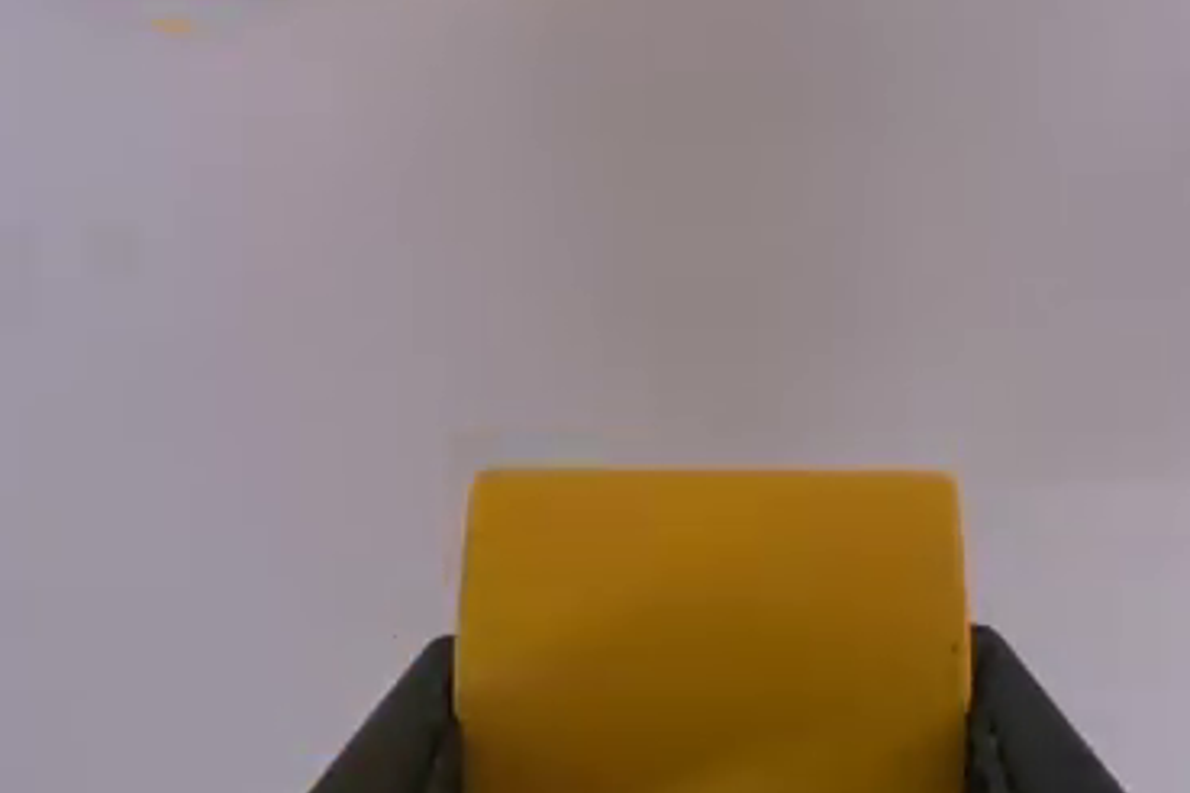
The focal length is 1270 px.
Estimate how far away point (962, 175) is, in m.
0.16
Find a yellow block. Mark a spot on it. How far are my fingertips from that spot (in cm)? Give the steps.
Where the fingertips would meet: pixel (719, 704), depth ≈ 9.5 cm
Yellow block: pixel (717, 662), depth ≈ 7.8 cm
Forward = object depth − fingertip depth = 7.8 − 9.5 = -1.7 cm
Right of the fingertips ≈ 0.0 cm
Down from the fingertips ≈ -0.9 cm
Straight-line distance = √(forward² + right² + down²) = √((-1.7)² + 0.0² + (-0.9)²) = 1.9 cm
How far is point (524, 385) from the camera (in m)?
0.17
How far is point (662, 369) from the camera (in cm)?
17.0
